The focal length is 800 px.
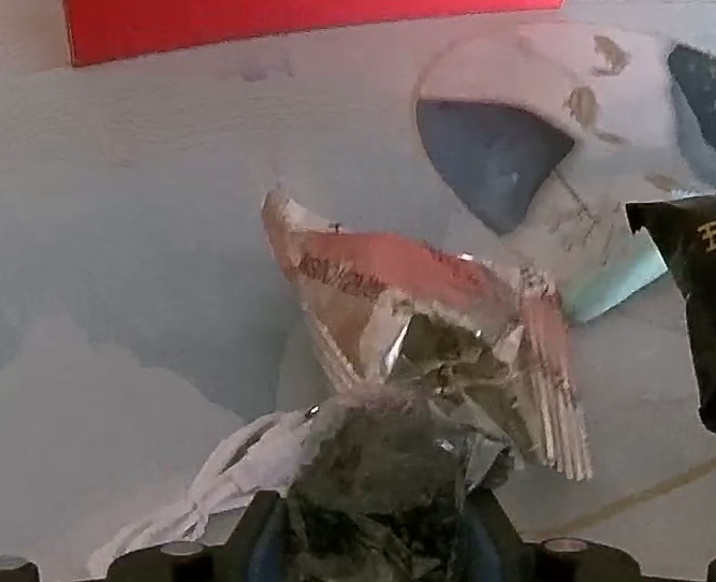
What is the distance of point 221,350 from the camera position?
0.244 meters

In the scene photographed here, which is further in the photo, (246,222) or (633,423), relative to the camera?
(246,222)

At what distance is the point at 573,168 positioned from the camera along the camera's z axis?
32.9cm

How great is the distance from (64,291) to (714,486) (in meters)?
0.216

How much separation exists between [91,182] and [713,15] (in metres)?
0.405

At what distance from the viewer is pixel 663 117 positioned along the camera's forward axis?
1.214ft

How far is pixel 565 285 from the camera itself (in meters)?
0.278

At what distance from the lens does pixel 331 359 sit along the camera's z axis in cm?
19.6

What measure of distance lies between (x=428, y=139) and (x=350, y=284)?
14.3cm

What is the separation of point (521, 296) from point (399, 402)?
0.090 metres

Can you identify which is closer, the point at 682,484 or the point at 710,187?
the point at 682,484

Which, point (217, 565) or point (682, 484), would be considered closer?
point (217, 565)

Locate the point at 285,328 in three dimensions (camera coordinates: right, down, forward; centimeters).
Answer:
(-2.3, 1.2, 25.3)

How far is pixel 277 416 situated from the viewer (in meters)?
0.225

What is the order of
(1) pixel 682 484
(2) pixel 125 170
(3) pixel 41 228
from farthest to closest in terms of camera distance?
1. (2) pixel 125 170
2. (3) pixel 41 228
3. (1) pixel 682 484

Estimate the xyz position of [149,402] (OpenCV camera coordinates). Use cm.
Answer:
(-6.1, 3.2, 22.8)

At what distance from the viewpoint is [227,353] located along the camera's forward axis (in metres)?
0.243

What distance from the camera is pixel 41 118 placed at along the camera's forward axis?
32.6 cm

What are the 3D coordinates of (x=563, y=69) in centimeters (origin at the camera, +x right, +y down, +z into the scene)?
(10.4, -11.3, 39.0)

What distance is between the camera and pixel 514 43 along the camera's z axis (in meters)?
0.405

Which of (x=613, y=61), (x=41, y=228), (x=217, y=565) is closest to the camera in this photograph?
(x=217, y=565)

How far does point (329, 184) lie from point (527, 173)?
82 millimetres

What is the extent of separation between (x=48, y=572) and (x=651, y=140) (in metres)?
0.307
